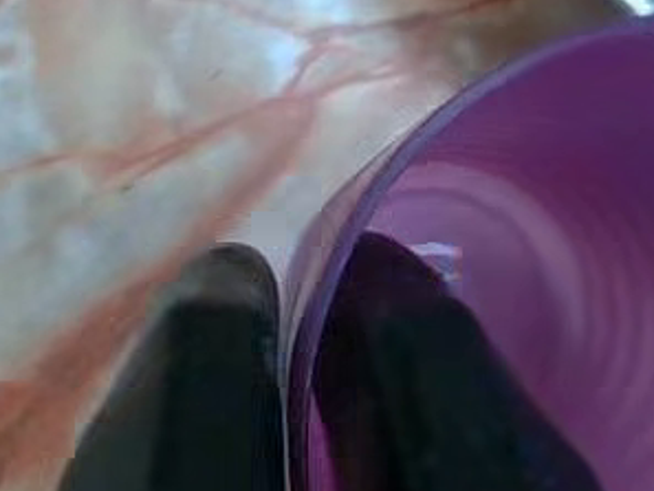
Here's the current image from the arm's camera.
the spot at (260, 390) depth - 7 cm
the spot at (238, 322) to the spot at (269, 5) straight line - 14 cm
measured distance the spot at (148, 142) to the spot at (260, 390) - 13 cm
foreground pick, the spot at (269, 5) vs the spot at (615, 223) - the spot at (615, 223)
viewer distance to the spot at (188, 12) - 20 cm
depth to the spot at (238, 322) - 7 cm
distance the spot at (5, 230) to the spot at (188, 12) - 6 cm
